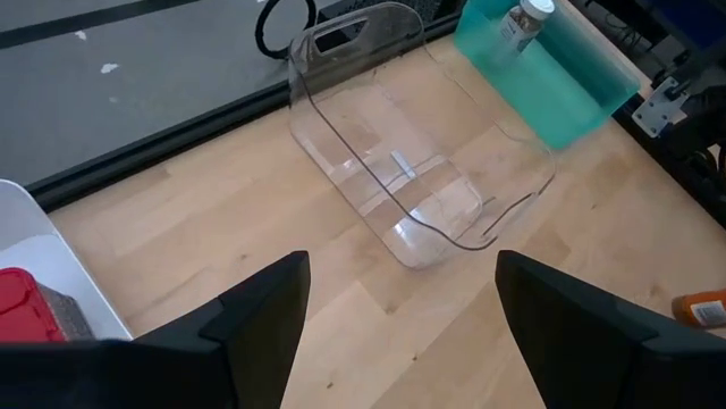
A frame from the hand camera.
<question>Is the white tray @ 47,245 left or right of the gripper, and by how much (centimetres)? Digits only. Use signs: + is right.</question>
<answer>-27.3</answer>
<question>Tell me how much farther the gripper must advance to line up with the white tray @ 47,245. Give it in centimetres. Digits only.</question>
<answer>17.3</answer>
